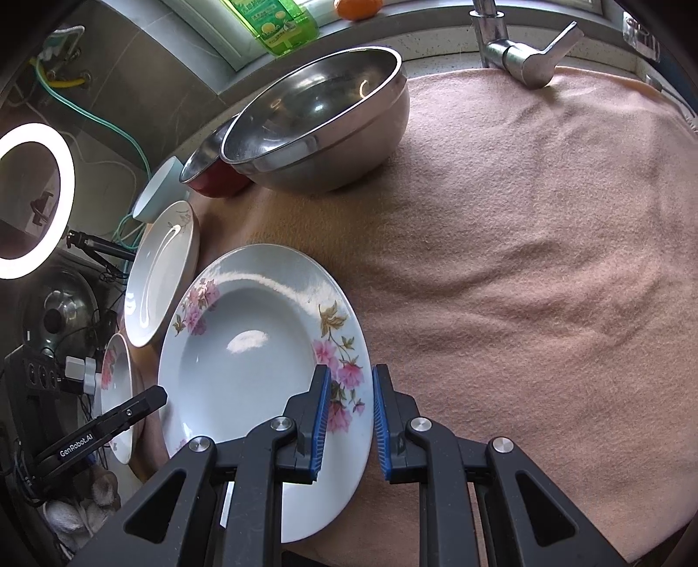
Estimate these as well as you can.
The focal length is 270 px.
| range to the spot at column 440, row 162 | 16.2 cm |
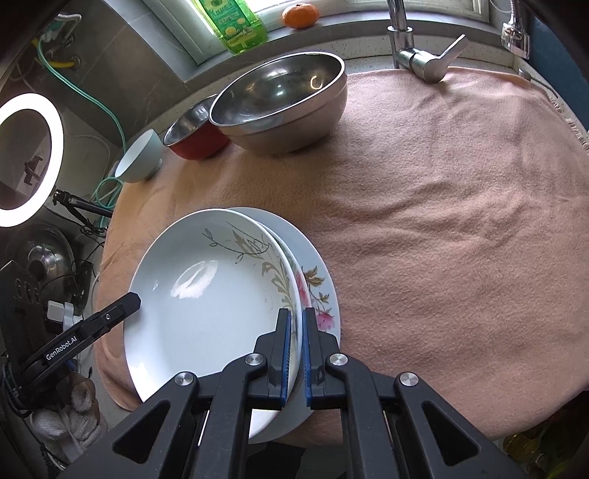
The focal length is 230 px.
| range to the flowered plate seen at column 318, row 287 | 14.8 cm |
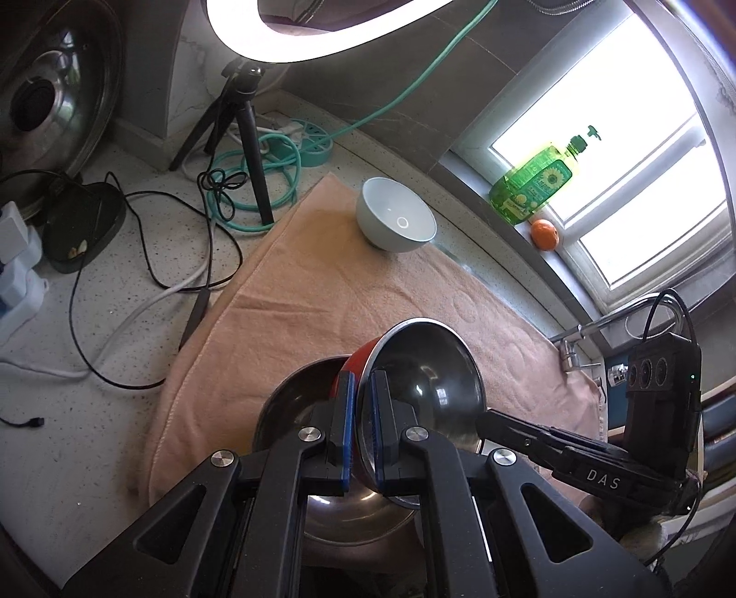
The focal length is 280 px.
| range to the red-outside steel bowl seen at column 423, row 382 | 17.7 cm |
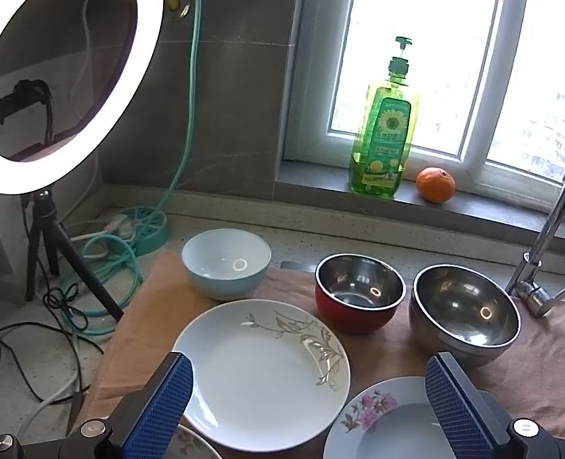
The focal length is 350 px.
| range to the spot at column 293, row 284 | 47.3 cm |
